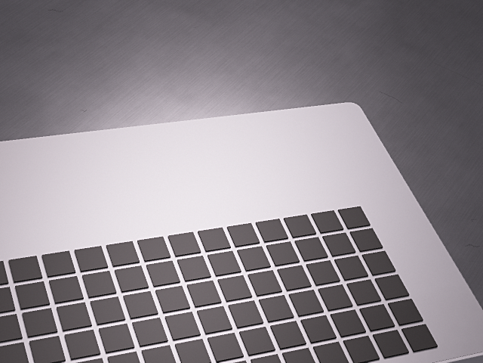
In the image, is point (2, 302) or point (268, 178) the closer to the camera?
point (2, 302)

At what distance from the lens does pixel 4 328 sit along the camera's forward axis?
0.562m

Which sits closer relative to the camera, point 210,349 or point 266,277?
point 210,349

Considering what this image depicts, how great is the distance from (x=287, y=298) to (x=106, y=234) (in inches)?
4.48

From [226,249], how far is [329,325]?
0.257 ft

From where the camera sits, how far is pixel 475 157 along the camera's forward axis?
74.7 cm

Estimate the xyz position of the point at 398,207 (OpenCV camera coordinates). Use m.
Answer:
(0.102, 0.017, 0.681)

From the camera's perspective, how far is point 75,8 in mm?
786

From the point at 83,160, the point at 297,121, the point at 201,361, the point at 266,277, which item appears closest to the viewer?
the point at 201,361

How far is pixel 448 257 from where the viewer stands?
65.7cm

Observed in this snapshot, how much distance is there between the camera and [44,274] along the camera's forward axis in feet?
1.947

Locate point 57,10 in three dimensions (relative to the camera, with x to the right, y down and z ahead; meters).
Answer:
(-0.137, -0.127, 0.781)

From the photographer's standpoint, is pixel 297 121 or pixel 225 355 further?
pixel 297 121

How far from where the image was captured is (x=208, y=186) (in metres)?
0.664

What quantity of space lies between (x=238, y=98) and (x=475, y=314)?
23.1cm

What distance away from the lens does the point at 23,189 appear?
63.5 centimetres

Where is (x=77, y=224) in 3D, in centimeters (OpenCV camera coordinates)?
(-9.8, 2.6, 62.3)

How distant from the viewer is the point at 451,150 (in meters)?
0.748

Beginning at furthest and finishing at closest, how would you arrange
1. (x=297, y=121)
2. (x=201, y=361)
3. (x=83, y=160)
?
(x=297, y=121)
(x=83, y=160)
(x=201, y=361)

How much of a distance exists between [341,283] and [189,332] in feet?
0.335

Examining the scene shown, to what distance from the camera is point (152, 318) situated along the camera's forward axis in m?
0.585

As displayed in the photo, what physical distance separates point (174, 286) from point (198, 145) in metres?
0.120

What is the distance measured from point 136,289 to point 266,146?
154mm
